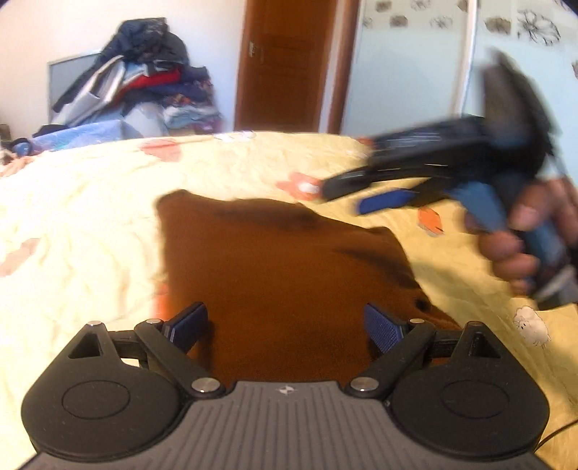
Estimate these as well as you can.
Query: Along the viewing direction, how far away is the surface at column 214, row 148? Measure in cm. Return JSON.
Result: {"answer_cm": 55.8}
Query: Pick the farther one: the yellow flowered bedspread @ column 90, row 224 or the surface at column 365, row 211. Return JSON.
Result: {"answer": "yellow flowered bedspread @ column 90, row 224"}
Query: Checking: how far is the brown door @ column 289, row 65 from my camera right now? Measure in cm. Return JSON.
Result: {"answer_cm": 221.8}
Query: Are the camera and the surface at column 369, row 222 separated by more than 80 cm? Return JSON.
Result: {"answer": false}
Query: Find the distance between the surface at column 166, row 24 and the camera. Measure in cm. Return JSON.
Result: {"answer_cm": 147.8}
